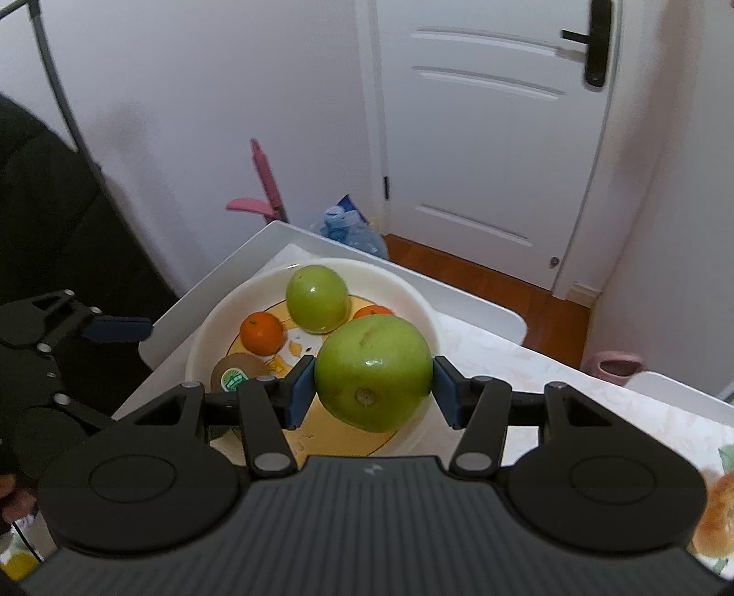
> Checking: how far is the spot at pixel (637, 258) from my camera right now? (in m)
0.749 meters, roughly.
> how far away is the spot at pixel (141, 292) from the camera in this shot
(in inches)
About 22.2 inches from the camera.
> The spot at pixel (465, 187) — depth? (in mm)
Its depth is about 1162 millimeters.
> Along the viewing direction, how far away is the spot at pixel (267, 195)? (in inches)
Around 19.4 inches.
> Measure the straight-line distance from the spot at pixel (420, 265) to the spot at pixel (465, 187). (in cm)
They're about 39.7 centimeters apart.
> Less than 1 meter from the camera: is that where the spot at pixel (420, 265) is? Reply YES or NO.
NO
